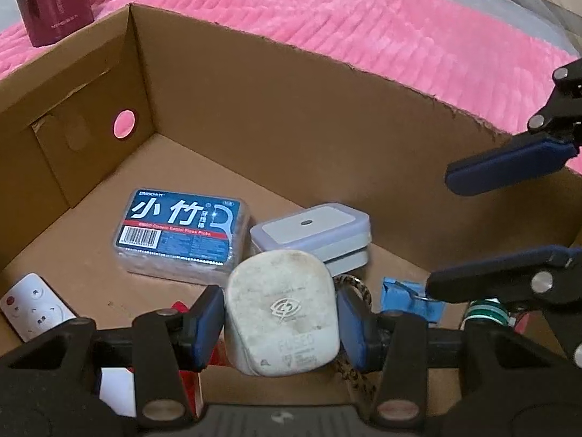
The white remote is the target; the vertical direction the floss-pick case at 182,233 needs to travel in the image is down.
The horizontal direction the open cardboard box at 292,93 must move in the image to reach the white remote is left.
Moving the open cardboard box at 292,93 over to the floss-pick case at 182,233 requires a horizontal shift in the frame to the left.
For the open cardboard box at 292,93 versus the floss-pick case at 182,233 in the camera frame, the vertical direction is up.
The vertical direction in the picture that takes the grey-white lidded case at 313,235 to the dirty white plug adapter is down.
